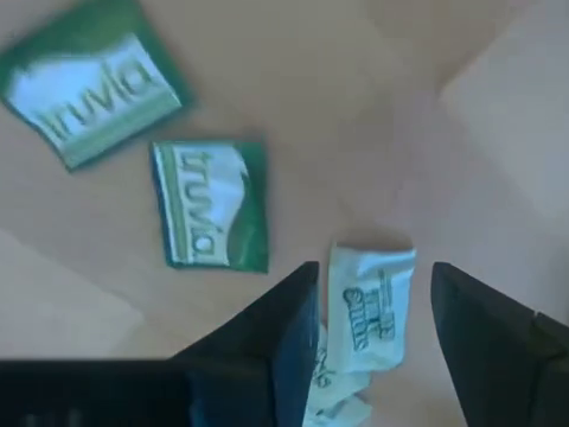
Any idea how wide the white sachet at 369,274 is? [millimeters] 34 mm
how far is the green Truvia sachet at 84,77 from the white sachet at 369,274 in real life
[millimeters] 118 mm
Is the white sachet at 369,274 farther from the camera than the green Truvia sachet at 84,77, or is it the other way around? the white sachet
